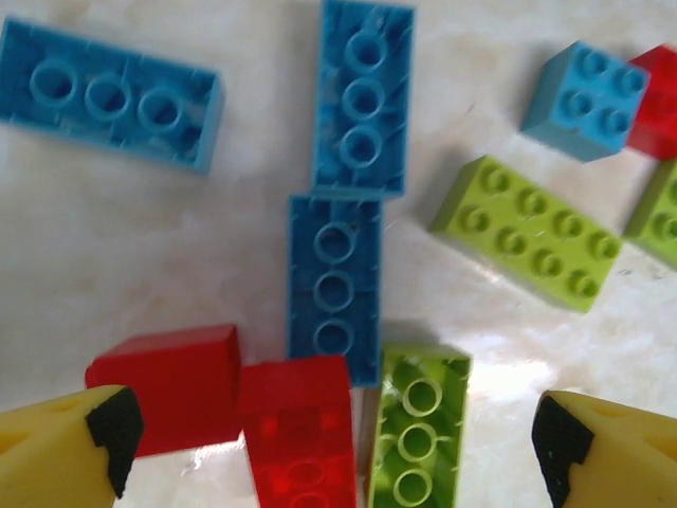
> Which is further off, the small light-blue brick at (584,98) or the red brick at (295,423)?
the small light-blue brick
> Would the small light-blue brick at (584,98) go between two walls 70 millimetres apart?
yes
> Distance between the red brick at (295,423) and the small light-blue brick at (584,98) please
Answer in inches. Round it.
They're about 6 inches apart.
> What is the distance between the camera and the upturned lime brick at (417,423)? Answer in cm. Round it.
About 14 centimetres.
